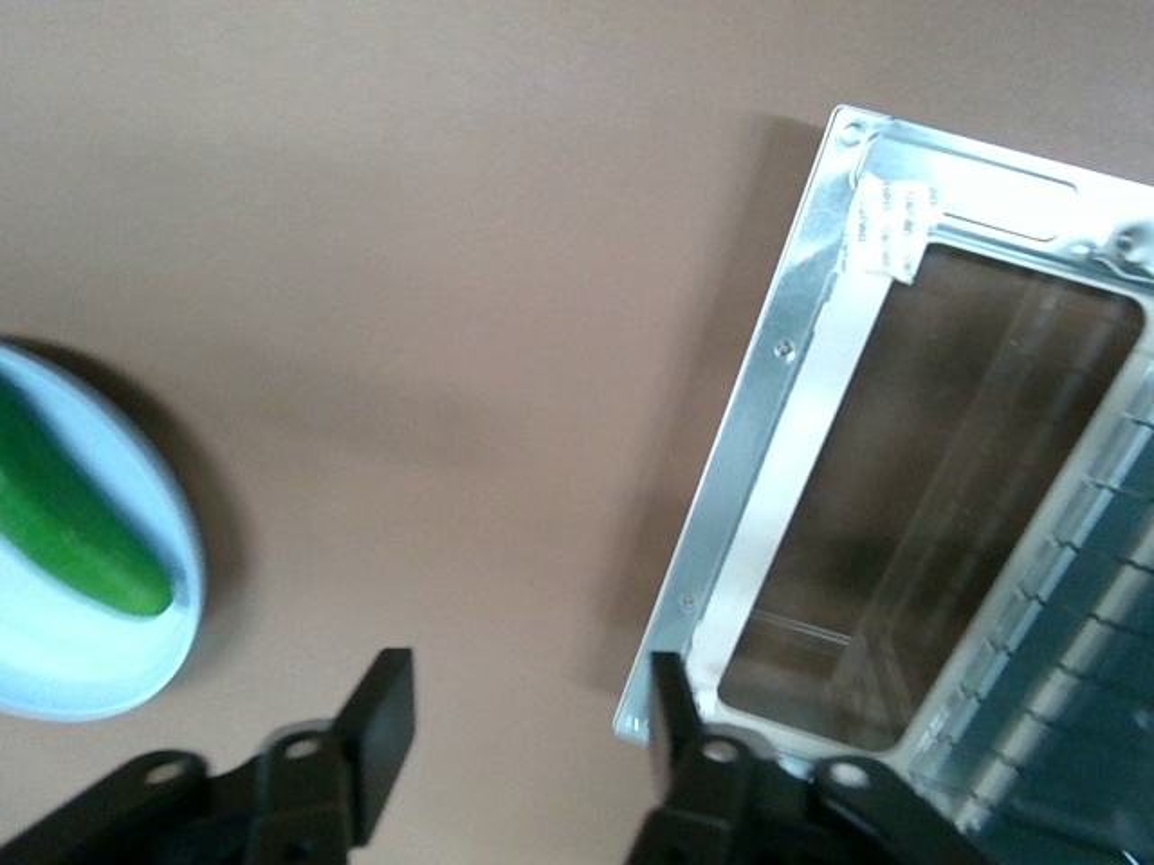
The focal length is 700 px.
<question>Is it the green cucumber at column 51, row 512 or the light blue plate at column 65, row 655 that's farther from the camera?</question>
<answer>light blue plate</answer>
